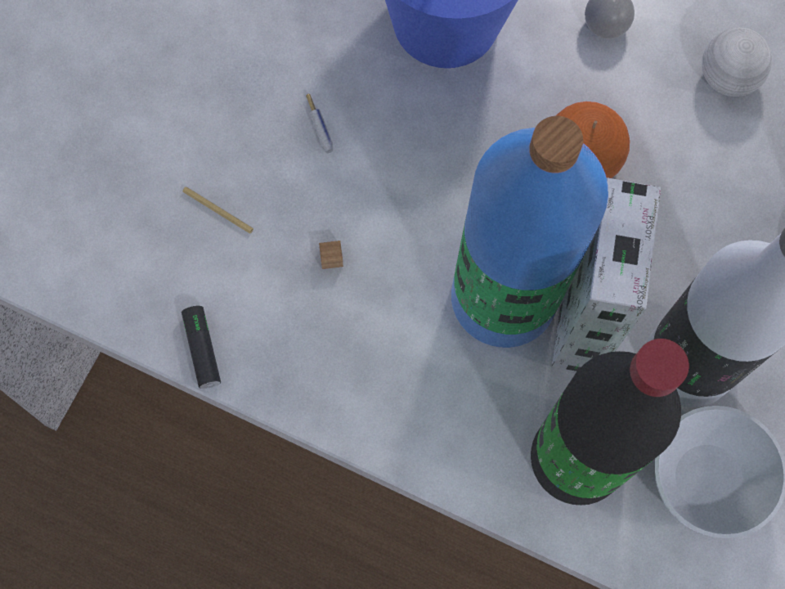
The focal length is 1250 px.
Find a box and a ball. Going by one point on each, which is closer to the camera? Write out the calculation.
Box: at (609, 277), depth: about 84.4 cm
Ball: at (609, 17), depth: about 107.1 cm
Compare the depths: 84.4 < 107.1
Answer: box
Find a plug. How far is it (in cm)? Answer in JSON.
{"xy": [320, 127], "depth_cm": 106.7}
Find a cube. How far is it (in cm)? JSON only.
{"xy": [331, 254], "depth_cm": 102.5}
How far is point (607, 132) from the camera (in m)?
1.011
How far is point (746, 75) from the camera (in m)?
1.046
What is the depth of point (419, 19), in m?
0.995
